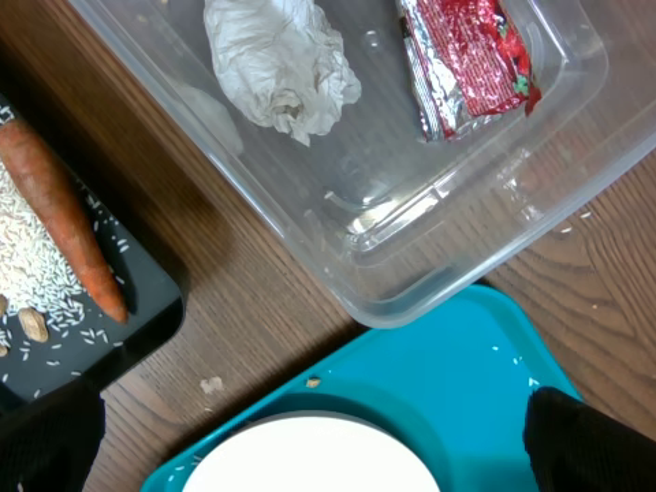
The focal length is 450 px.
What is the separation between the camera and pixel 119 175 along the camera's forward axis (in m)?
0.260

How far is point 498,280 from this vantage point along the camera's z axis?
0.291 metres

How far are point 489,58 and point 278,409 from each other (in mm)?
248

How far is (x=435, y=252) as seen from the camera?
281mm

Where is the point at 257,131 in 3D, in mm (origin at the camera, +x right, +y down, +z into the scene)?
(-40, -64, 251)

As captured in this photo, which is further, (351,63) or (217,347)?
(217,347)

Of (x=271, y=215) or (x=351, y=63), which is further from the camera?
(x=351, y=63)

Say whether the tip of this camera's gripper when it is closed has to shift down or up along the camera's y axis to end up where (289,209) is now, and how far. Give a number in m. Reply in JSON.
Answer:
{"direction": "up", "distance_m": 0.056}

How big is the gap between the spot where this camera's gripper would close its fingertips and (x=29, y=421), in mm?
52

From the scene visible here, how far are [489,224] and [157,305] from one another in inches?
8.46

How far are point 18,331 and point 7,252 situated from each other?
0.055 meters

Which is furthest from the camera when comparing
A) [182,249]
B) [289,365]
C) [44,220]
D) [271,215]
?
[289,365]

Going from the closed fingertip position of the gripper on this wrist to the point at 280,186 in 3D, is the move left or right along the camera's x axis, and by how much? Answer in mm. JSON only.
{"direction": "left", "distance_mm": 24}

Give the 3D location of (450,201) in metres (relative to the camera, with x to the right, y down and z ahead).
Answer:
(0.074, -0.027, 0.270)

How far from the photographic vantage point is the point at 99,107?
0.250 m

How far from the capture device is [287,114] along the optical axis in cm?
21.4

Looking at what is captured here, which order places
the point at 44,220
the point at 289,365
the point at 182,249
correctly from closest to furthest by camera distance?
1. the point at 44,220
2. the point at 182,249
3. the point at 289,365

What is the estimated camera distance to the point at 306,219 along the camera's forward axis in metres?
0.268

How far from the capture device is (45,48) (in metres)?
0.241

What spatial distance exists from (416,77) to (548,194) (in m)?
0.097

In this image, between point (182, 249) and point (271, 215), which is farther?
point (182, 249)

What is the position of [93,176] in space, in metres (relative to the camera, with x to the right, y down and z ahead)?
(-0.139, -0.041, 0.259)

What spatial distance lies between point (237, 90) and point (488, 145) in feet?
0.479

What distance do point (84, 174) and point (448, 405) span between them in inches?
11.00

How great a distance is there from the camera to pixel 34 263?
0.871 ft

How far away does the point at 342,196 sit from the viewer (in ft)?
0.871

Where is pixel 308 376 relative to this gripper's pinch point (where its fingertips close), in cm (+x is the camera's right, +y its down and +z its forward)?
(-0.9, 5.0, 19.0)
